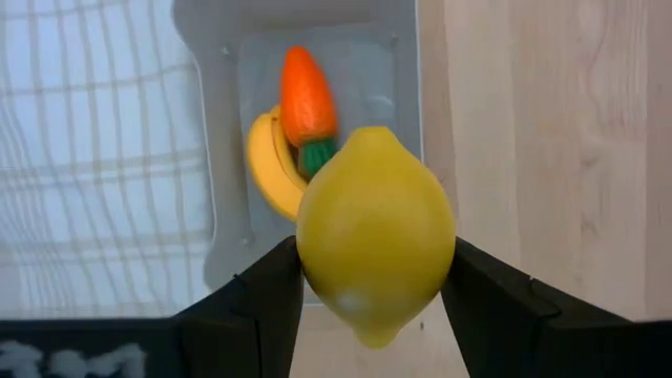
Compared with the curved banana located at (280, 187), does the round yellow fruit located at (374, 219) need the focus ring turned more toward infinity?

No.

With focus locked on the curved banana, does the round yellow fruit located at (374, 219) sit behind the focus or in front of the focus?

In front of the focus.

